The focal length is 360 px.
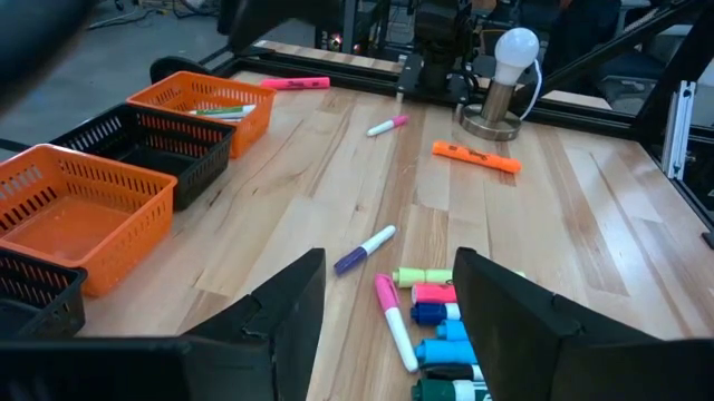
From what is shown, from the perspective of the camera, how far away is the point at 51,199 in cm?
35.4

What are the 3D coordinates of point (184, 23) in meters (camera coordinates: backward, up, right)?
(-3.679, 1.851, -1.798)

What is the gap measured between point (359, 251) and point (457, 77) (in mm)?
472

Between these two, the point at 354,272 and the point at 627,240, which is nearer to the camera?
the point at 354,272

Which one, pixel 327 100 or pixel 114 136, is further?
pixel 327 100

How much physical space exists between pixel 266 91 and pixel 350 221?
0.23m

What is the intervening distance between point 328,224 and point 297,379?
1.017 ft

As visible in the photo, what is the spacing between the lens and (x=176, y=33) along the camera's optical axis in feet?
11.30

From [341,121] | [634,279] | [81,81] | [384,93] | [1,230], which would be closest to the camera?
[1,230]

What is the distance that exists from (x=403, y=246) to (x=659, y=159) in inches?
19.06

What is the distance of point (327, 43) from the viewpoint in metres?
2.35

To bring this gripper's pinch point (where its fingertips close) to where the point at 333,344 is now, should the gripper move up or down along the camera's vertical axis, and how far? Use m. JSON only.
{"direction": "down", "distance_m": 0.090}

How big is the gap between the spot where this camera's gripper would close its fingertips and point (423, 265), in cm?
25.1

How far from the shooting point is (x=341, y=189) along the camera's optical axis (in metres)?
0.43

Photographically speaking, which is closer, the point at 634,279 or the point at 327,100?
the point at 634,279

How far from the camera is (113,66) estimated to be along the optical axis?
2.77 m

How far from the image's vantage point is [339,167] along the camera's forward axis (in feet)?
1.53

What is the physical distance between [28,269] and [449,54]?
585 mm

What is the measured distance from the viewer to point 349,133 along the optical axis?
539mm

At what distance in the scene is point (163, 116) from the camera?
425 millimetres

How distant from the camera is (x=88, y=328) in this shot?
0.885ft

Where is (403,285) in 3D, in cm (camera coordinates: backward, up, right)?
(-32.8, -7.4, 4.0)

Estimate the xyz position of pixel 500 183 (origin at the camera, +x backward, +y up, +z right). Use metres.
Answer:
(-0.474, 0.027, 0.185)

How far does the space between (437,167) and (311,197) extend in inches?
7.14

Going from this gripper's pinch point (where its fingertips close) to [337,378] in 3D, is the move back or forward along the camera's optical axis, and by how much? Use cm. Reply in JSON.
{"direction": "forward", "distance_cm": 15.0}

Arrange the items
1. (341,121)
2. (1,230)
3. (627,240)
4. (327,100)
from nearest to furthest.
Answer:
(1,230) → (627,240) → (341,121) → (327,100)

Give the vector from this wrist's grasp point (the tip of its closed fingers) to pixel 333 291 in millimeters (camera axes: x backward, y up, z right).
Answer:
(-209, -58, -33)
